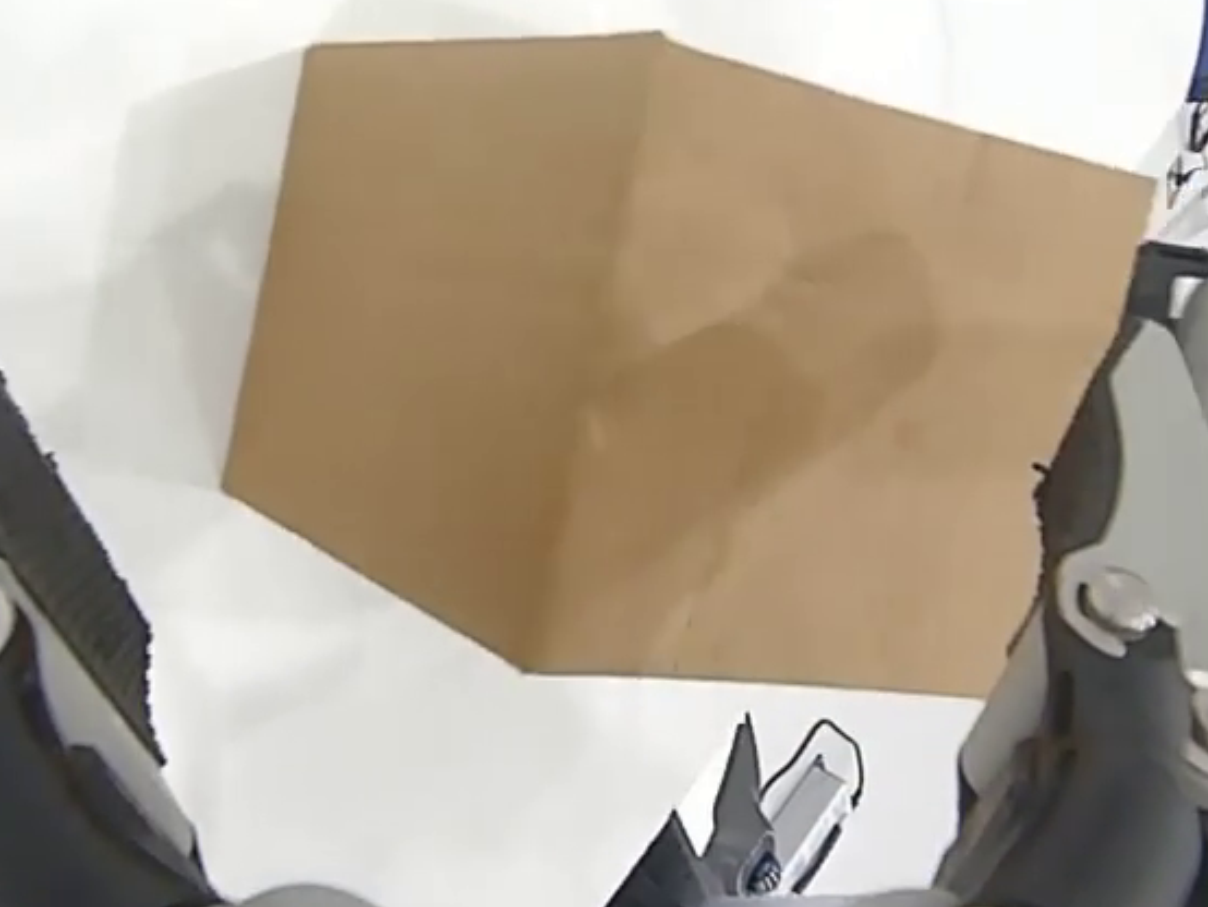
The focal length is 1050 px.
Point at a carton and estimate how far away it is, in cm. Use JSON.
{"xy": [666, 371], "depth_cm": 13.0}
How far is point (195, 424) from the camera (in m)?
0.174
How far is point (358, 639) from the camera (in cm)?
20.6
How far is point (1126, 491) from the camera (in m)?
0.099
